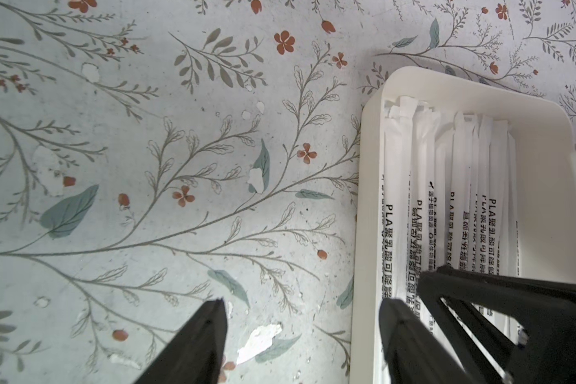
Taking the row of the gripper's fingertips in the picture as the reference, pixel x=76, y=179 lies above it.
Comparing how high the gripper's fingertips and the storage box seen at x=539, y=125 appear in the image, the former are lower.
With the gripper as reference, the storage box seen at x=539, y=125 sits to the right.
